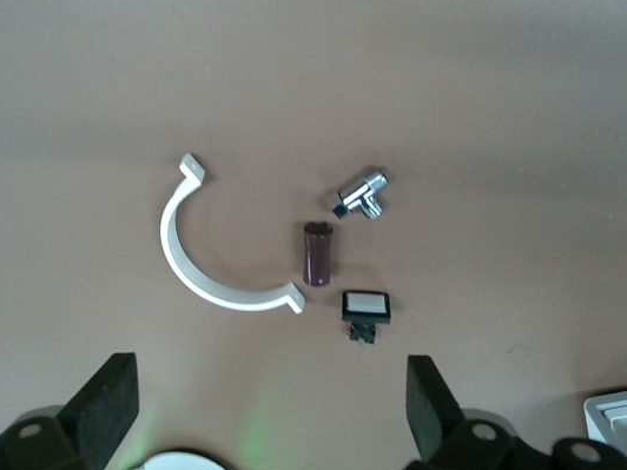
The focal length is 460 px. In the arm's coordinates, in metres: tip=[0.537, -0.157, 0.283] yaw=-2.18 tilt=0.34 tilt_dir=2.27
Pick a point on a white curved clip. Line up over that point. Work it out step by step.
White curved clip: at (230, 297)
Where the gripper would land: (317, 147)
Gap right in the picture ≈ -0.094 m
Gap up in the picture ≈ -0.166 m
Picture right, in the arm's axes = (cos(yaw), sin(yaw)) = (cos(-2.18), sin(-2.18)) = (-0.572, -0.820)
Picture up, in the arm's axes = (-sin(yaw), cos(yaw)) = (0.820, -0.572)
Move = gap right × picture right + gap up × picture up = -0.094 × (-0.572, -0.820) + (-0.166) × (0.820, -0.572) = (-0.082, 0.172) m
New position = tip + move = (0.537, -0.157) + (-0.082, 0.172) = (0.455, 0.015) m
Distance to move = √((-0.082)² + 0.172²) = 0.191 m
Lined up to begin with (within 0.02 m)? 0.191 ≥ 0.02, so no
